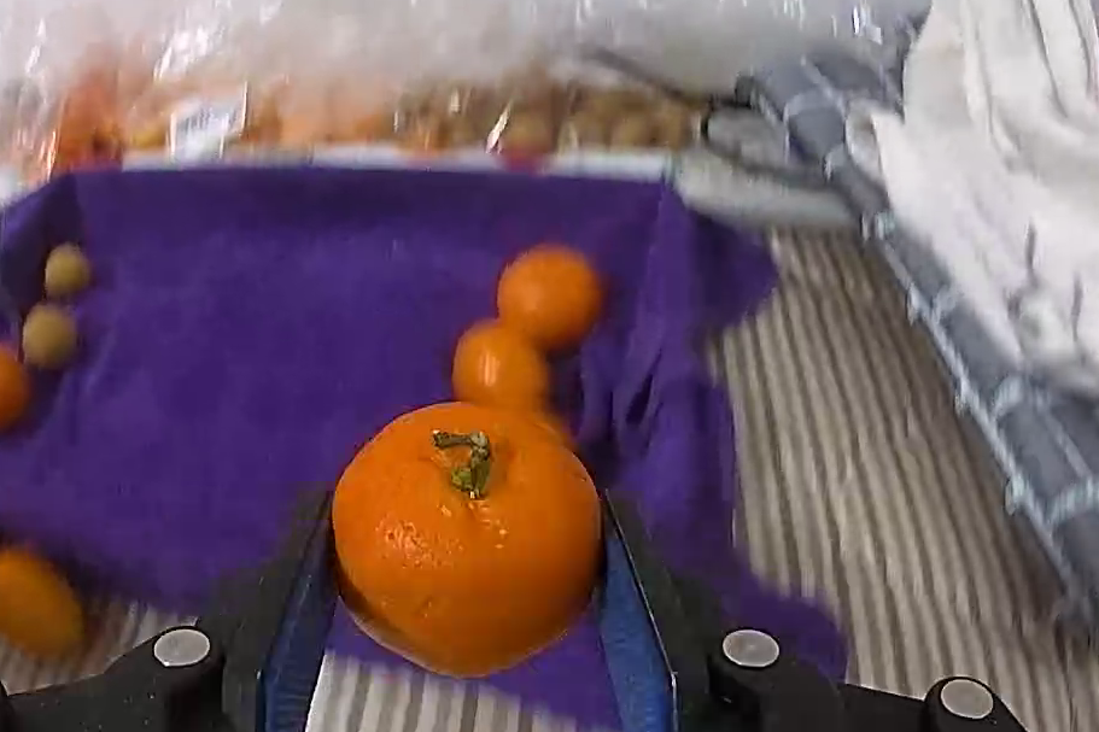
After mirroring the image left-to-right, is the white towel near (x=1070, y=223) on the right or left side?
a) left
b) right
a
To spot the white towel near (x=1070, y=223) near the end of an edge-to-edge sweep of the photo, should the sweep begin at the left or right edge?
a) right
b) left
b
